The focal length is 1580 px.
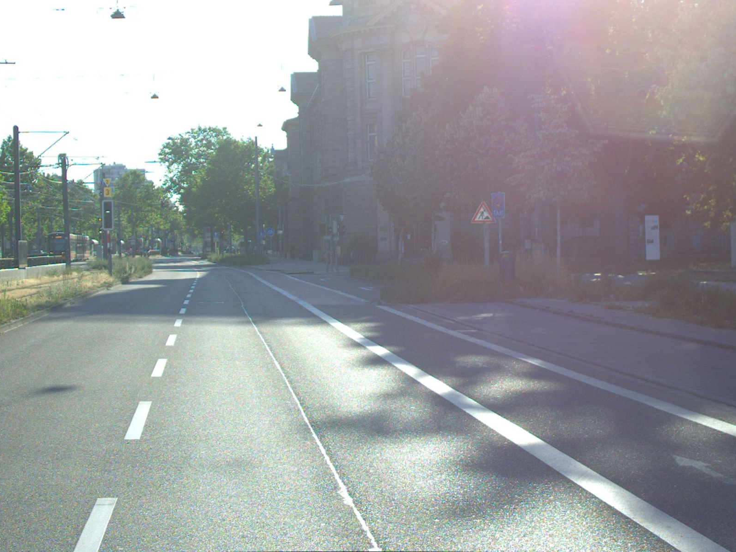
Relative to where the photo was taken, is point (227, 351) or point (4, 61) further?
point (4, 61)

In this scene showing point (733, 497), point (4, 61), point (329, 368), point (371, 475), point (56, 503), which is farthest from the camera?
point (4, 61)

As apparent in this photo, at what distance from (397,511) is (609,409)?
19.8 feet

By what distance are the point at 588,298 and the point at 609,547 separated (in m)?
27.6

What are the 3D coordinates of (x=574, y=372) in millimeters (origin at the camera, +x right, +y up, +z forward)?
(2494, -1156, 19053)

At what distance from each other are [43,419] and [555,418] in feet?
14.8

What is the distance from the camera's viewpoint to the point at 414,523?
8830 mm

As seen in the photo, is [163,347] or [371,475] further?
[163,347]

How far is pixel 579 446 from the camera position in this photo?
1212 centimetres

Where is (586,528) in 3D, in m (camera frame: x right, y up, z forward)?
(1.20, -1.38, 8.69)

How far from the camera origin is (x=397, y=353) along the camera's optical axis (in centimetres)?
2203

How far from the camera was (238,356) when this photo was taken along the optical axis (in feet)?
69.7

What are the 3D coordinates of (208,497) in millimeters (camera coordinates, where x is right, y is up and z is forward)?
(-987, -1358, 9739)

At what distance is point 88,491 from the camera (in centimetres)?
983

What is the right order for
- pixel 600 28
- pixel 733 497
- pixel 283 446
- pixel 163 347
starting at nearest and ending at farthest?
pixel 733 497 < pixel 283 446 < pixel 163 347 < pixel 600 28

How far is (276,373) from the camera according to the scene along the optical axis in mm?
18769

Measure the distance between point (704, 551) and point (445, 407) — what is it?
273 inches

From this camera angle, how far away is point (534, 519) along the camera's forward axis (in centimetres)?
894

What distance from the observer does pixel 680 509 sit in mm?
9336

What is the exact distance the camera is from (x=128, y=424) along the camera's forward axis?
43.8ft

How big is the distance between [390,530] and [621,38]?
53299mm

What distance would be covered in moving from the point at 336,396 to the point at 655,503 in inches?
260

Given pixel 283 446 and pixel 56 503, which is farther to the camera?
pixel 283 446
